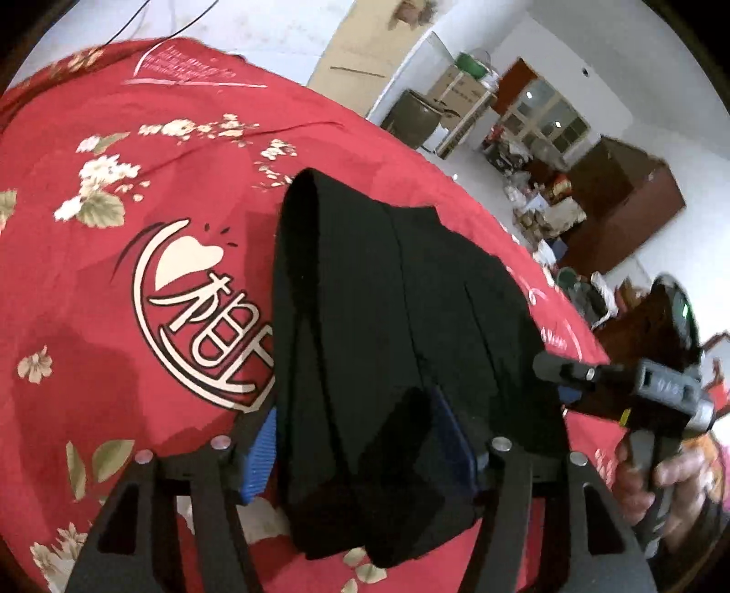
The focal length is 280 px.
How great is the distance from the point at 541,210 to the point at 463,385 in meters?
3.61

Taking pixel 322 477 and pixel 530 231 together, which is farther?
pixel 530 231

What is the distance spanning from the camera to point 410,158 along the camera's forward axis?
0.34m

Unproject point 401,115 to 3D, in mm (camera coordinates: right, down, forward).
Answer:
(268, -1303, 1495)

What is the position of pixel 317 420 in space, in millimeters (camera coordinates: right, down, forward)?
(-17, 43, 106)

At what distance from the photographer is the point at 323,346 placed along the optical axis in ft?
0.37

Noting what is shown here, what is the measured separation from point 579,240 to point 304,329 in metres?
3.13

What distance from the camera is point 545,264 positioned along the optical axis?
1.90 meters

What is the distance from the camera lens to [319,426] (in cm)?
10.5

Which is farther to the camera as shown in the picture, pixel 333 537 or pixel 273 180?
pixel 273 180

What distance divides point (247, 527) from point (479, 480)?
0.09m

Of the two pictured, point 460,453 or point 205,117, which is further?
point 205,117

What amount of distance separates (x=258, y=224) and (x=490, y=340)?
16.6cm

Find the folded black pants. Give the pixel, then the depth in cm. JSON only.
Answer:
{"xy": [393, 319], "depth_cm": 13.4}

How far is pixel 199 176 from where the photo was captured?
0.489ft

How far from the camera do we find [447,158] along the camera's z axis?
2.47 meters

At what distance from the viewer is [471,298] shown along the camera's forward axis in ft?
0.60

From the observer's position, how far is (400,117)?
1508 mm
